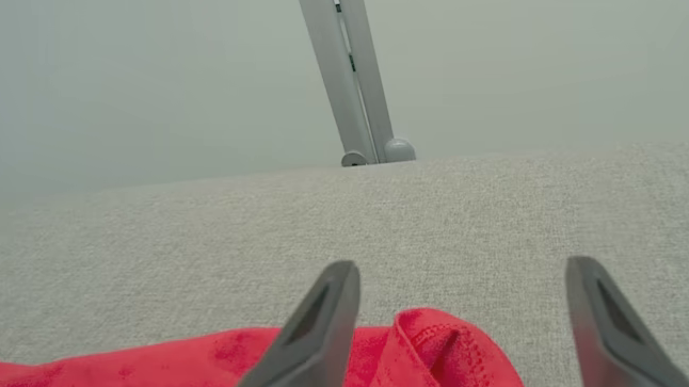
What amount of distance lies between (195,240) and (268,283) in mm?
81

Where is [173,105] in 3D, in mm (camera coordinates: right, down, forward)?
(-223, -116, 762)

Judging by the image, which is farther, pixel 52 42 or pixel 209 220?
pixel 52 42

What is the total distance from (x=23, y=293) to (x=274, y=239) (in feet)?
0.476

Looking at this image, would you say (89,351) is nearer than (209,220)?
Yes

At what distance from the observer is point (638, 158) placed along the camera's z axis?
310mm

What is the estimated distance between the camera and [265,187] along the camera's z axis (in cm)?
39.5

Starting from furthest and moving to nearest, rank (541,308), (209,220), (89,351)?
1. (209,220)
2. (89,351)
3. (541,308)

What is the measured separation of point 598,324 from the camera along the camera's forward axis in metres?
0.081

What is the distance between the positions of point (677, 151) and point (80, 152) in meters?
0.799

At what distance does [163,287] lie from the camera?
29.5 cm

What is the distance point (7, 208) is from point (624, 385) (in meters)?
0.498

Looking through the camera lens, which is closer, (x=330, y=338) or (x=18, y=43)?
(x=330, y=338)

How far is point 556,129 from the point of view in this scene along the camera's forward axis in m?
0.642

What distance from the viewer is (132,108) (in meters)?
0.781

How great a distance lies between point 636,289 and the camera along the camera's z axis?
0.666 feet

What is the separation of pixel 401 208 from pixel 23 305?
215 mm

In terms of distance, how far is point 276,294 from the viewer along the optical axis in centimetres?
26.3

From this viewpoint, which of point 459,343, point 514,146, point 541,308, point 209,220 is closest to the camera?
point 459,343

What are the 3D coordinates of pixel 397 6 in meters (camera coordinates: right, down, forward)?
(0.063, -0.217, 0.626)

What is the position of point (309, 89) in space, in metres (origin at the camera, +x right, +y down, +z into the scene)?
(-0.041, -0.132, 0.698)

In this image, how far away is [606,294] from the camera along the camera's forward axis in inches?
3.39

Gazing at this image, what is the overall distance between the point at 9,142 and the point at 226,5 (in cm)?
43.1
